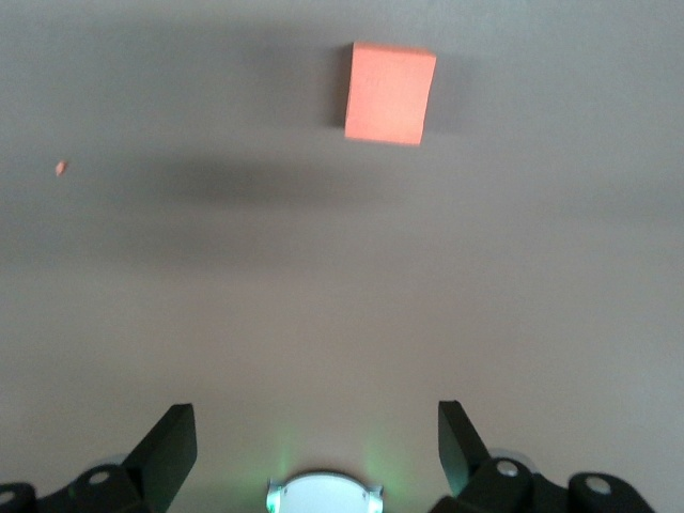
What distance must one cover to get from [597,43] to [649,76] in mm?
56

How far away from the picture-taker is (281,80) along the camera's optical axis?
35.9cm

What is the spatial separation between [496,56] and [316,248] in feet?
0.80

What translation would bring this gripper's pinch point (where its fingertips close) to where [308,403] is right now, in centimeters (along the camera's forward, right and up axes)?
(41.0, -4.0, -14.2)

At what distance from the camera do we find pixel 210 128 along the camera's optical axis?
1.255ft

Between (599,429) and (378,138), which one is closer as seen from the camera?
(378,138)

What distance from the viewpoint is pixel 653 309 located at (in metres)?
0.47

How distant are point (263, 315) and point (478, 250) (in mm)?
257

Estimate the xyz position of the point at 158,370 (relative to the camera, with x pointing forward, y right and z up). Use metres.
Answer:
(0.552, -0.250, -0.151)

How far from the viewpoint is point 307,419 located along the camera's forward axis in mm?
592

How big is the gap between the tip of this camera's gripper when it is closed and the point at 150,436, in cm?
6.3

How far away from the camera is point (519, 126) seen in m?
0.37

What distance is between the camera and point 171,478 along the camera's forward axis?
0.13 meters

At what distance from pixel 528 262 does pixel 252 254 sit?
0.977 ft

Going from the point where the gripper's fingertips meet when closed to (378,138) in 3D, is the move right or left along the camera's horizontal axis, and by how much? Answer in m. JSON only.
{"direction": "right", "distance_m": 0.038}

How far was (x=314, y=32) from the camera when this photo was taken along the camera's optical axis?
0.34m

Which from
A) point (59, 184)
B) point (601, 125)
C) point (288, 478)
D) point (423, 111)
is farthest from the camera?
point (288, 478)

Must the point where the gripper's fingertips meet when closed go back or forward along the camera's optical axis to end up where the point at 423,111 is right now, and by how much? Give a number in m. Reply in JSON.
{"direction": "forward", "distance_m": 0.150}

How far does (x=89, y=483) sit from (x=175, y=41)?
1.151 ft

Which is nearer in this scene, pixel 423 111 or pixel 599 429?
pixel 423 111

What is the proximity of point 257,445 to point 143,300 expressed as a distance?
0.29 metres

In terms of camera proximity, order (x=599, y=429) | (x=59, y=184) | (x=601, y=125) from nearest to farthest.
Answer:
(x=601, y=125) → (x=59, y=184) → (x=599, y=429)

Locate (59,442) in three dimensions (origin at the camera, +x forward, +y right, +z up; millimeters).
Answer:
(648, -452, -293)

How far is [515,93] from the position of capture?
35.6 cm

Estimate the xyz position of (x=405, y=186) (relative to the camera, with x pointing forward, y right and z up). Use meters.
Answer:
(0.404, 0.059, 0.070)

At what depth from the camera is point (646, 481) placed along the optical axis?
636 millimetres

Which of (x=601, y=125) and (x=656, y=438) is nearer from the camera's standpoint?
(x=601, y=125)
